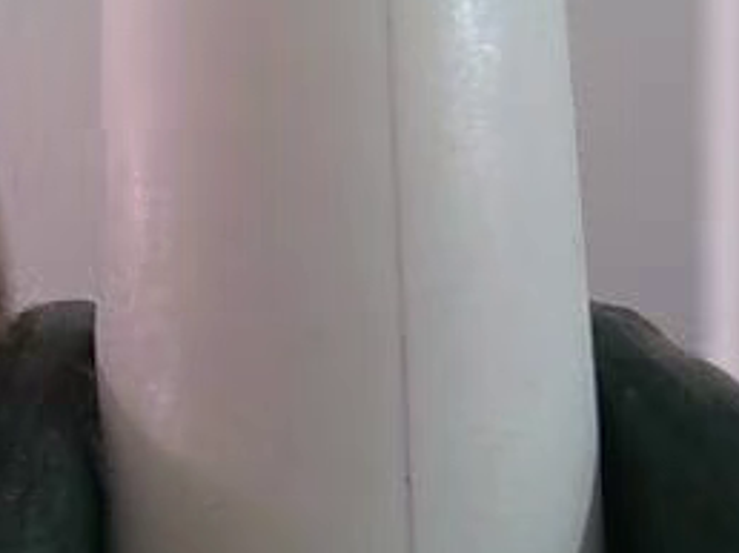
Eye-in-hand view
1. Does the leg at pixel 345,296 fall at a range of less than 0.1 metres from the camera? (Y/N)
Y
2. How far does the camera sit from the spot at pixel 184,471? Tell me briefly.
It's about 0.066 metres away.
3. Estimate how far from the lens the spot at pixel 537,520 is. Tell me briefly.
The depth is 0.068 metres.
